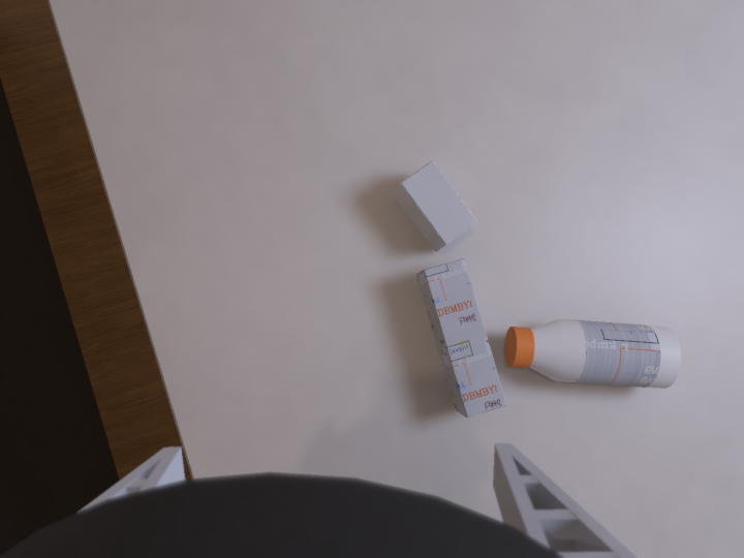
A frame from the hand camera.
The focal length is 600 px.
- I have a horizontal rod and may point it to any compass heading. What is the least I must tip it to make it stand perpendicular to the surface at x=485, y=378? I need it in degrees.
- 90°
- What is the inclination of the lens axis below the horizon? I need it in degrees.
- 84°
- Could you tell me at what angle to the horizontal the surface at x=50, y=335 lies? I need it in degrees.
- 90°
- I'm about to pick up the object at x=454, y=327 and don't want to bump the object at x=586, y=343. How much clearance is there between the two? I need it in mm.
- 13 mm
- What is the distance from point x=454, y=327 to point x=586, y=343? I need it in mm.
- 94 mm
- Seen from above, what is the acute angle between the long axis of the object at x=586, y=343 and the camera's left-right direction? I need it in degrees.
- 4°
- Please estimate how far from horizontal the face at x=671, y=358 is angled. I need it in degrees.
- 1°
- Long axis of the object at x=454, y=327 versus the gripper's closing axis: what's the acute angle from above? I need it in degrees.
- 75°
